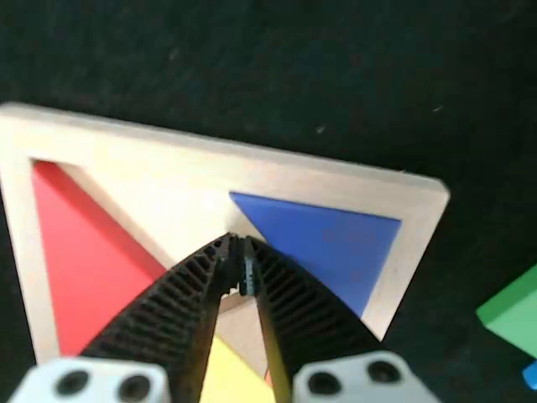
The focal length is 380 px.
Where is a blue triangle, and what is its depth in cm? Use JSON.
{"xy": [327, 243], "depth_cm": 11.9}
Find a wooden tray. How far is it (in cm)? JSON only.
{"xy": [252, 160], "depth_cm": 10.7}
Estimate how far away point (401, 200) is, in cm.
11.1
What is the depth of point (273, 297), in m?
0.10
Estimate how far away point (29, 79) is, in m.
0.10
